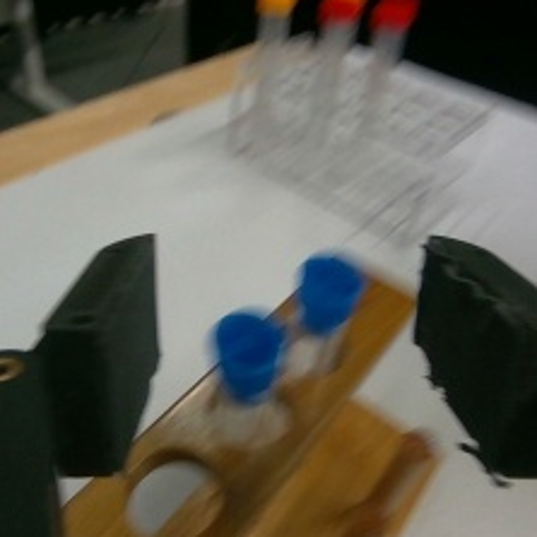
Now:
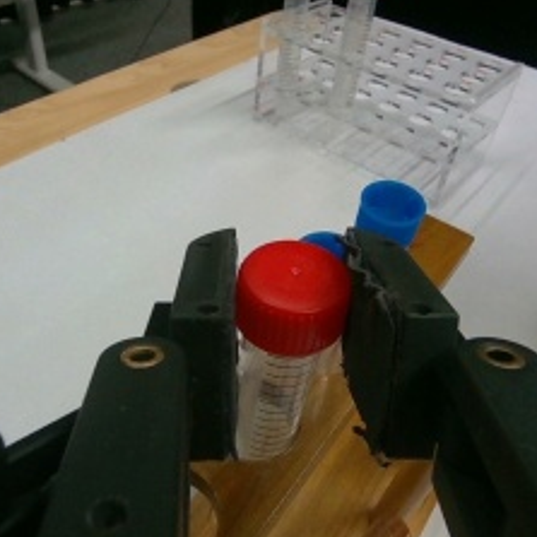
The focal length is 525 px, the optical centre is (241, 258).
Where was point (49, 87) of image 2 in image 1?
[40, 109]
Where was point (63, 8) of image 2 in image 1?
[61, 28]
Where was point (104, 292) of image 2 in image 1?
hidden
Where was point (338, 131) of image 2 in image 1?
[311, 169]
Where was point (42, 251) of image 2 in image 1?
[5, 289]
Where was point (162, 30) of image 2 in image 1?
[157, 52]
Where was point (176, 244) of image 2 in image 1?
hidden
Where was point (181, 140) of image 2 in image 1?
[156, 175]
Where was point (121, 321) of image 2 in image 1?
hidden
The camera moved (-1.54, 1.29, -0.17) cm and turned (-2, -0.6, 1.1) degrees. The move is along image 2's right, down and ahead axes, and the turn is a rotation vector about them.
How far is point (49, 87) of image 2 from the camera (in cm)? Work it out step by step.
Same point in image 1: (40, 109)
Lens distortion: small
Without the rotation = (40, 109) rotated by (2, 0.6, -1.1) degrees = (41, 94)
Disparity in x = 41 - 49 = -8 px, too small to triangulate
Estimated depth ~ 167.1 cm
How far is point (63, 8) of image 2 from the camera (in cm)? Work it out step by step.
Same point in image 1: (61, 28)
Lens distortion: small
Without the rotation = (61, 28) rotated by (2, 0.6, -1.1) degrees = (60, 10)
Disparity in x = 60 - 63 = -3 px, too small to triangulate
Estimated depth ~ 221.0 cm
